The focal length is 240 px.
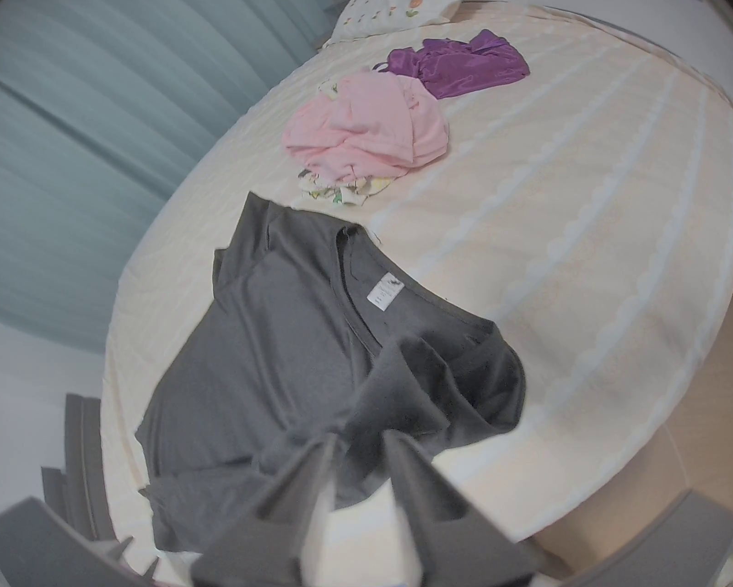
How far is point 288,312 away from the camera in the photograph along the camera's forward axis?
0.843 ft

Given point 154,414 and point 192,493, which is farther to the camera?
point 154,414

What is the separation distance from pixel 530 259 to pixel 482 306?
0.06 metres

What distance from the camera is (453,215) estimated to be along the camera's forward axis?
223mm

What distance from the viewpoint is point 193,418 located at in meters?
0.27

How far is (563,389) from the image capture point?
0.13m

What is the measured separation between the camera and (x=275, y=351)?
0.24m

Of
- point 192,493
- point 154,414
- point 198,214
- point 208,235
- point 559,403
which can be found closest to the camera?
point 559,403

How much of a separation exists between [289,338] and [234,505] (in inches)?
8.34

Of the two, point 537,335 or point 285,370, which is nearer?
point 537,335

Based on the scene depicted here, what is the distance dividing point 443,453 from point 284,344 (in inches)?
7.29

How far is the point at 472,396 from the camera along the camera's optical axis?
0.498 ft

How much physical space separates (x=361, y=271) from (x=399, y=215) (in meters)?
0.07

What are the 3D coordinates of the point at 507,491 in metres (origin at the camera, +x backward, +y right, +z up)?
(-0.119, 0.102, -0.136)

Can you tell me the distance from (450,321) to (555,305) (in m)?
0.09

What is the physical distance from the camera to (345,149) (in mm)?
262

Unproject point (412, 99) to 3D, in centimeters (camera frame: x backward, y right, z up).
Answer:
(-22.6, 5.4, 22.0)

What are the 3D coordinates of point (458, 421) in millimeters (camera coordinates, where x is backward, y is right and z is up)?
(-124, 55, -75)

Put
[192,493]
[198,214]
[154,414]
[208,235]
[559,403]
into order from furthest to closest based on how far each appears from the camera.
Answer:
1. [198,214]
2. [208,235]
3. [154,414]
4. [192,493]
5. [559,403]

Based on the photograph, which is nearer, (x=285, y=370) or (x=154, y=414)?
(x=285, y=370)

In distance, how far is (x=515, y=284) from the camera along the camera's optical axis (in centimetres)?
17.5

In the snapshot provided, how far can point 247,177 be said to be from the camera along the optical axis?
0.48 meters

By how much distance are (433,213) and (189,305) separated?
443 mm
